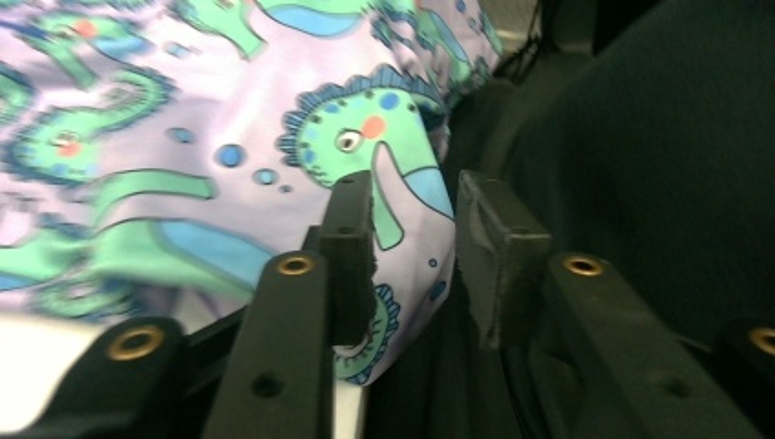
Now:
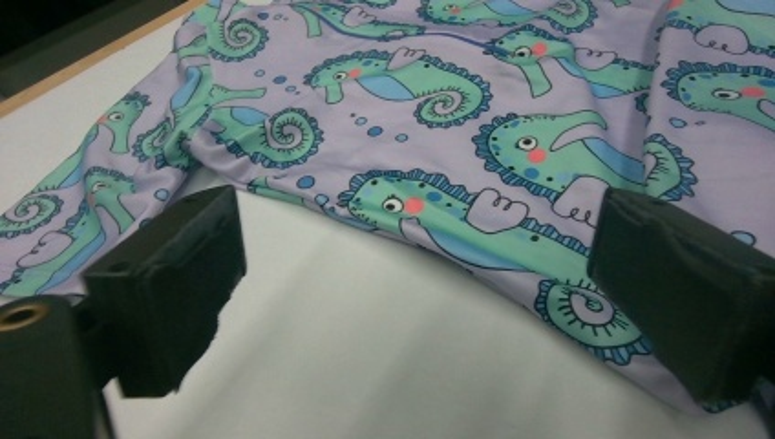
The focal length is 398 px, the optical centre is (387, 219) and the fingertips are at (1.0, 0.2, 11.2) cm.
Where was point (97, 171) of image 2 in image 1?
out of view
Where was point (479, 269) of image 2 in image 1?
out of view
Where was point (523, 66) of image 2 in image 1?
[56, 53]
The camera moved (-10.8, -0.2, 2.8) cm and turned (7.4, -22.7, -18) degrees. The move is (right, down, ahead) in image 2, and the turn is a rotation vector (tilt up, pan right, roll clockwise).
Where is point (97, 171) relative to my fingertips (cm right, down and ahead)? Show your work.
Match in image 1: out of view, so can't triangulate
Depth by eye: about 20.9 cm
Right of the camera: about -15.4 cm
Down from the camera: about -2.6 cm
Offset = (right, down, depth) - fingertips = (-15.4, -2.6, 20.9) - (1.0, 0.2, 11.2) = (-16.4, -2.8, 9.7) cm
Would closing now pinch that exact spot? no
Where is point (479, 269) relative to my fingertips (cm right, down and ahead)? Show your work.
Match in image 1: out of view, so can't triangulate
Depth by eye: about 13.7 cm
Right of the camera = (x - centre x) * depth / focal length = (479 - 387) * 13.7 / 398 = 3.2 cm
Down from the camera = (y - centre y) * depth / focal length = (269 - 219) * 13.7 / 398 = 1.7 cm
Offset = (right, down, depth) - fingertips = (3.2, 1.7, 13.7) - (1.0, 0.2, 11.2) = (2.2, 1.5, 2.5) cm
Would closing now pinch that exact spot? no
